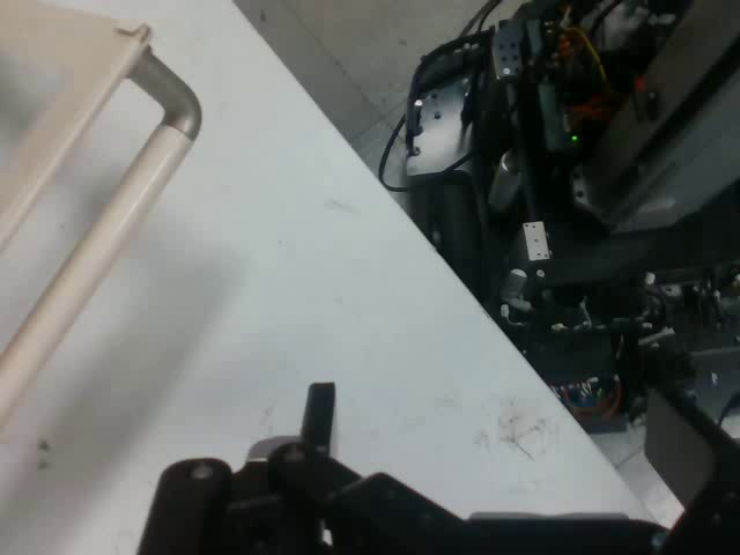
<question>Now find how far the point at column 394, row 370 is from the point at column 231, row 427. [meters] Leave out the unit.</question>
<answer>0.107</answer>
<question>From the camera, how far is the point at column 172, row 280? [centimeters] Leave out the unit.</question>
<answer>45.7</answer>
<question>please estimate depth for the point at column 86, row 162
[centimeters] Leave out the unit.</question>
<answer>47.9</answer>
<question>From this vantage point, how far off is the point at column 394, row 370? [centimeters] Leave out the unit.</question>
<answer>43.8</answer>
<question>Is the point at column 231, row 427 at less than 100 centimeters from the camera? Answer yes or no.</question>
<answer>Yes</answer>
